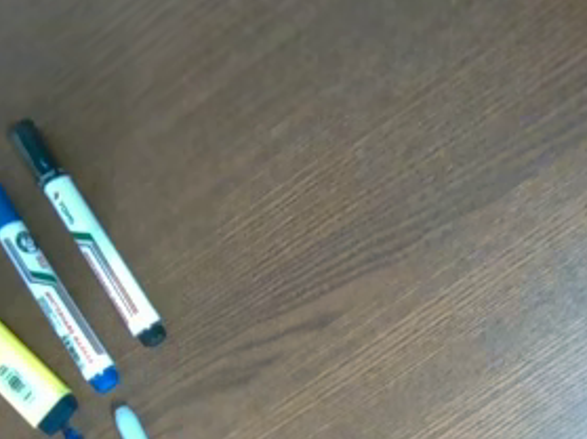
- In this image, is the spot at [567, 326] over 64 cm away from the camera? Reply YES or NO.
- NO
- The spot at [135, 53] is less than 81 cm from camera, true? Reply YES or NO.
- YES
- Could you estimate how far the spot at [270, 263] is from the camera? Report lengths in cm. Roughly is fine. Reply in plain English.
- The camera sees the spot at [270, 263] at a depth of 35 cm.
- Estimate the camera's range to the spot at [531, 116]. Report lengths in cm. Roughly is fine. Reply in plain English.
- In camera coordinates, the spot at [531, 116] has a depth of 33 cm.
